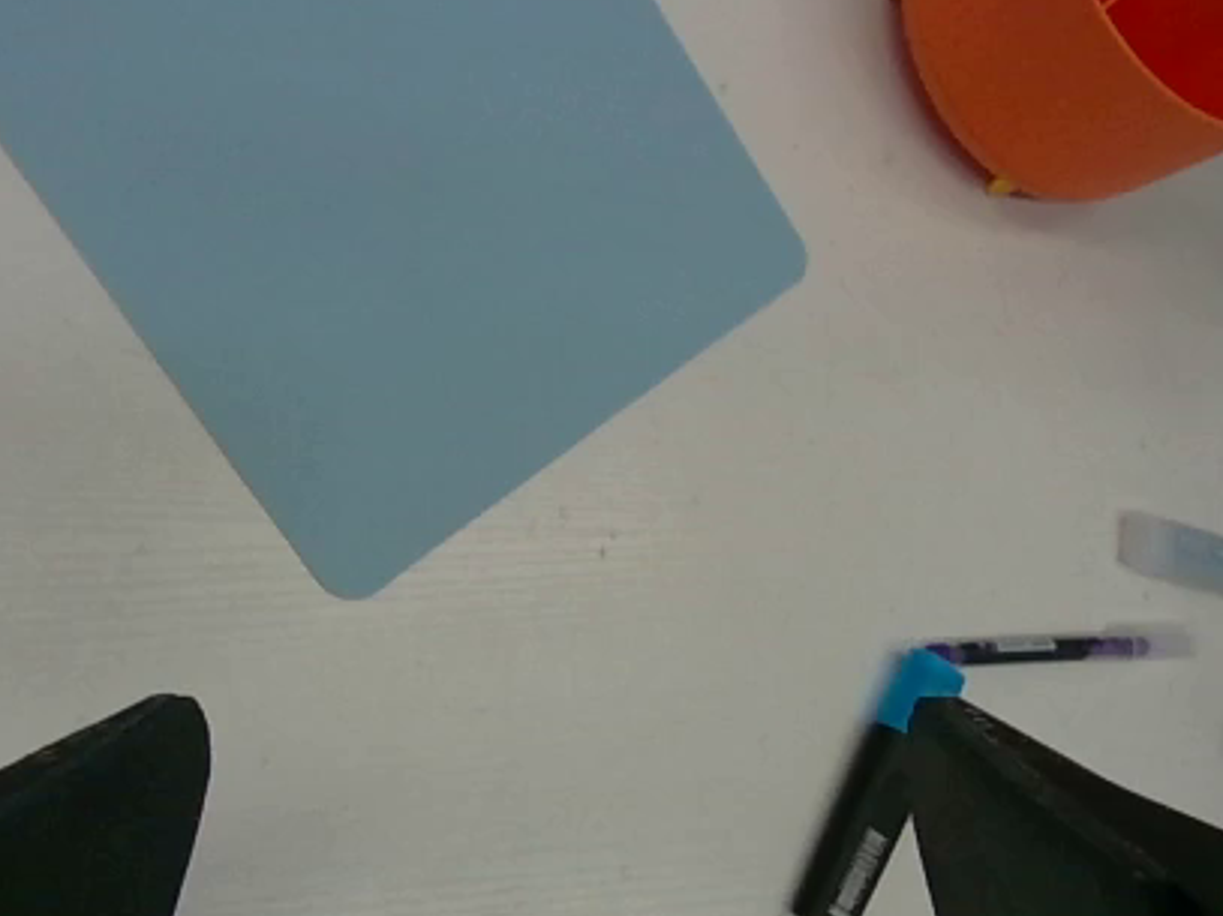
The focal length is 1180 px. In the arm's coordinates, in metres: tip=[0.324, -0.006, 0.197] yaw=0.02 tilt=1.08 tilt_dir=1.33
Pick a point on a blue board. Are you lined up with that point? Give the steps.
Blue board: pixel (371, 127)
Where the gripper would land, going straight down: (261, 740)
Error right in the image ≈ 0.025 m
Error up in the image ≈ 0.188 m
Image right, in the arm's axes = (cos(yaw), sin(yaw)) = (cos(0.02), sin(0.02)) = (1.000, 0.020)
Image up, in the arm's axes = (-sin(yaw), cos(yaw)) = (-0.020, 1.000)
Move = error right × image right + error up × image up = 0.025 × (1.000, 0.020) + 0.188 × (-0.020, 1.000) = (0.021, 0.189) m
Target = tip + move = (0.324, -0.006) + (0.021, 0.189) = (0.345, 0.183) m
Length of the move = √(0.021² + 0.189²) = 0.190 m
Lined up (within 0.02 m)? 0.190 ≥ 0.02, so no
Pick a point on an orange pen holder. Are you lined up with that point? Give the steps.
Orange pen holder: pixel (1119, 19)
Where the gripper would land, going straight down: (261, 740)
Error right in the image ≈ 0.271 m
Error up in the image ≈ 0.251 m
Image right, in the arm's axes = (cos(yaw), sin(yaw)) = (cos(0.02), sin(0.02)) = (1.000, 0.020)
Image up, in the arm's axes = (-sin(yaw), cos(yaw)) = (-0.020, 1.000)
Move = error right × image right + error up × image up = 0.271 × (1.000, 0.020) + 0.251 × (-0.020, 1.000) = (0.266, 0.256) m
Target = tip + move = (0.324, -0.006) + (0.266, 0.256) = (0.590, 0.250) m
Length of the move = √(0.266² + 0.256²) = 0.369 m
Lined up (within 0.02 m)? 0.369 ≥ 0.02, so no
